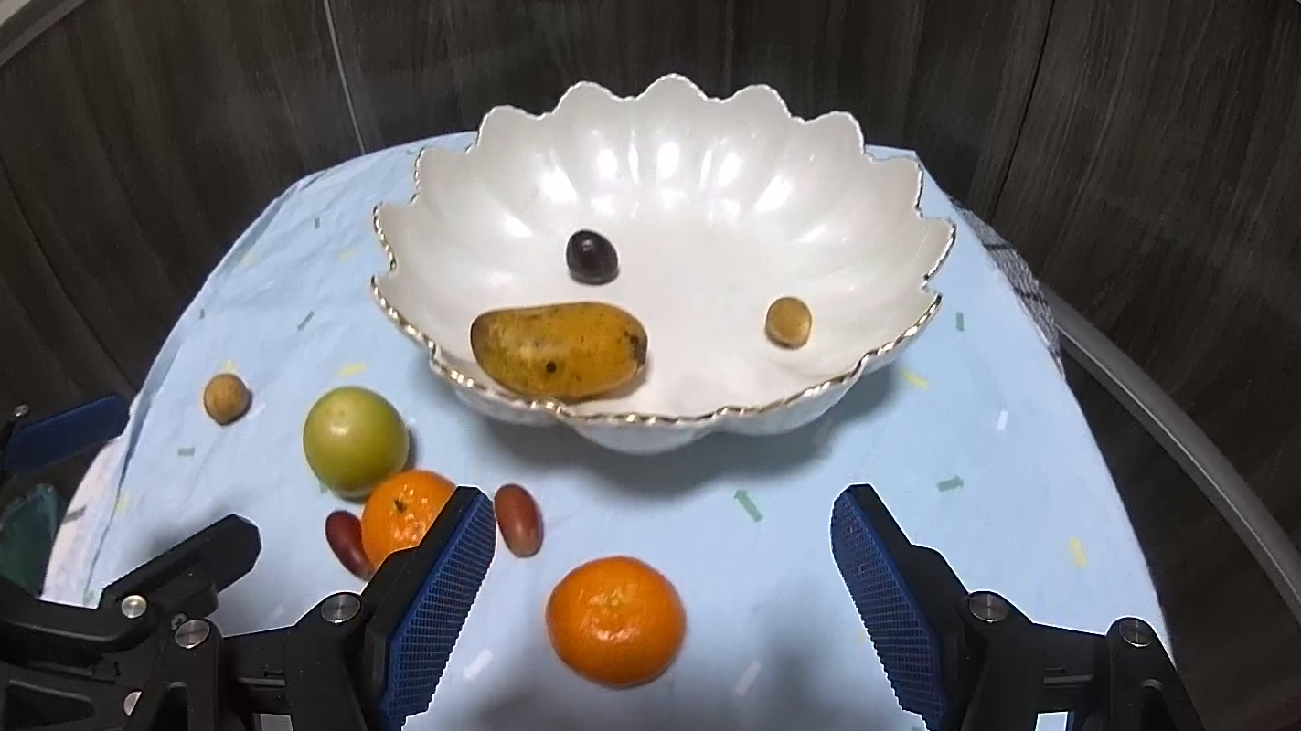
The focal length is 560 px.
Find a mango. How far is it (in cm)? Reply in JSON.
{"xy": [559, 349], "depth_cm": 21.8}
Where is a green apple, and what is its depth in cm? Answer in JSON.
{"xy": [355, 440], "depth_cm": 19.8}
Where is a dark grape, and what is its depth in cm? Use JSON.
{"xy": [592, 258], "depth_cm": 29.0}
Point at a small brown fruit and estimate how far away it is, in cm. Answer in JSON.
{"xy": [789, 323], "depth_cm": 25.9}
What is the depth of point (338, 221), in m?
0.363
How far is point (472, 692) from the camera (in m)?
0.162
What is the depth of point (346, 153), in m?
0.473
